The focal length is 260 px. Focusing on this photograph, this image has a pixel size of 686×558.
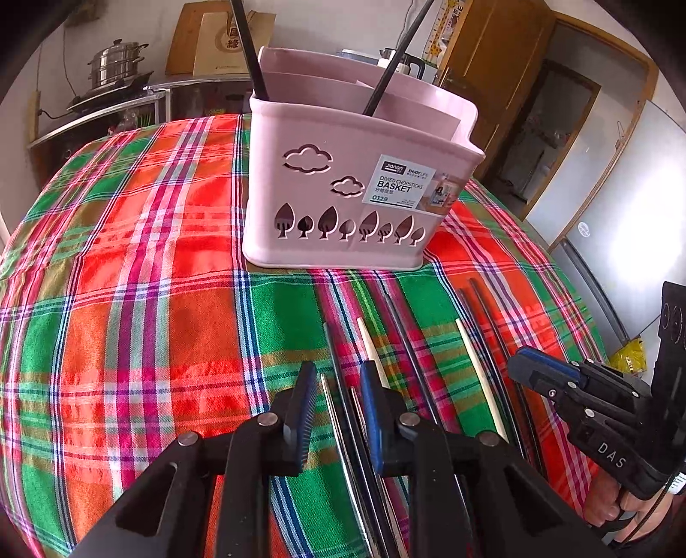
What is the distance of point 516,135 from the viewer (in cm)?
215.2

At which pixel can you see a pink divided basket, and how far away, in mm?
(343, 185), 139 mm

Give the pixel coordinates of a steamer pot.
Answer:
[114, 62]

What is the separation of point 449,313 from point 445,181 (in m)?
0.097

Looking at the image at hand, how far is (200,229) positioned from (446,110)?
0.709ft

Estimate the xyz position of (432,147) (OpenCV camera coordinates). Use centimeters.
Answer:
(5.2, -8.6, 12.3)

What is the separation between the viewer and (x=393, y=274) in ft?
0.656

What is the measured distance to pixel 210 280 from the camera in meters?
0.151

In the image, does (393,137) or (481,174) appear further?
(481,174)

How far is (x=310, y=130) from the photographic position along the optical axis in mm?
108

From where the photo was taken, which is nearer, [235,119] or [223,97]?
[235,119]

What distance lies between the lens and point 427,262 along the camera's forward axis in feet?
0.713

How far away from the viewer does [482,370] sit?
16.1 cm

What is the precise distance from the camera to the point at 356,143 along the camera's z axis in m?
0.118

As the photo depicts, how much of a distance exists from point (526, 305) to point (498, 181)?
3.471 meters

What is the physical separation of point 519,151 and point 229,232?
3725 millimetres

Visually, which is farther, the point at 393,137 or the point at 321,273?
the point at 321,273

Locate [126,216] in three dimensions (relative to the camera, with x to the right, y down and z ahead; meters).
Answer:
(-0.185, -0.073, 0.165)

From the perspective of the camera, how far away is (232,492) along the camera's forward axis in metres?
0.048
